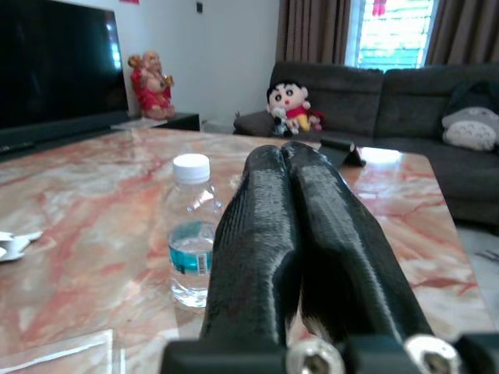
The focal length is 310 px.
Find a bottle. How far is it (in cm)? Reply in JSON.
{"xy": [192, 208], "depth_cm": 25.3}
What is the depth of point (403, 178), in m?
0.586
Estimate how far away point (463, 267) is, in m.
0.337
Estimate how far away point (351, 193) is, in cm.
7.7
